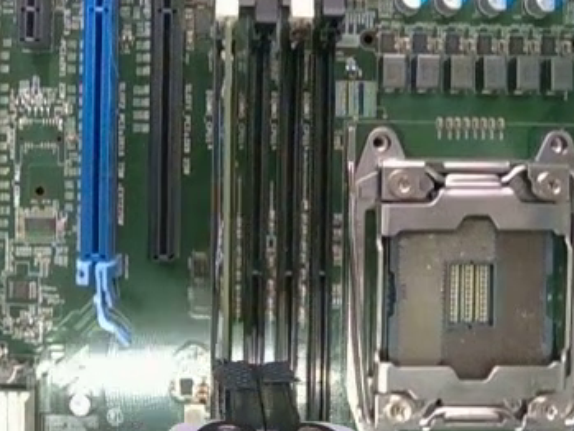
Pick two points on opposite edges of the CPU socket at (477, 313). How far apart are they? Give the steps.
Physical size ≈ 8.4 cm
Opposite edges: (475, 430), (481, 162)
Size in the image = √((481 − 475)² + (430 − 162)²) = 268 px
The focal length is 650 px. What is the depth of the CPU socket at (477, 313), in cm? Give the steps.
Depth = focal length × physical size / size in the image = 650 × 8.4 / 268 = 20.4 cm
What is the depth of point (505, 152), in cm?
20.6
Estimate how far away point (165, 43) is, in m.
0.20
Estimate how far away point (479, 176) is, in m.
0.20
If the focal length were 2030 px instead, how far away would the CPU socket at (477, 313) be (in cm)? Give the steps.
Depth = focal length × physical size / size in the image = 2030 × 8.4 / 268 = 63.6 cm
